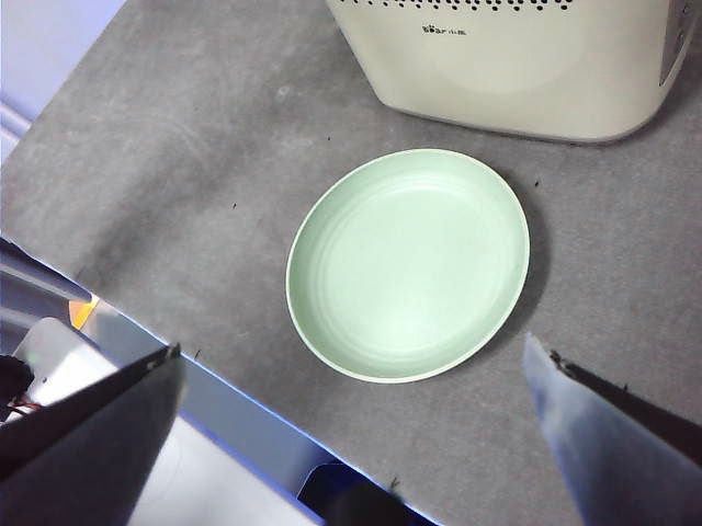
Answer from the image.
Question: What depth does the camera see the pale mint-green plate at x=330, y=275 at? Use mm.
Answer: 427 millimeters

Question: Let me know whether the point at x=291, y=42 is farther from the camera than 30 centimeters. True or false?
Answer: true

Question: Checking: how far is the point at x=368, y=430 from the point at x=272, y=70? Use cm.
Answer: 43 centimeters

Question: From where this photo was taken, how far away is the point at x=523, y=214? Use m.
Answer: 0.36 meters

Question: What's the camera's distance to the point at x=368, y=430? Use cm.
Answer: 37 centimeters

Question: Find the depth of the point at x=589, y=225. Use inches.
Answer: 14 inches

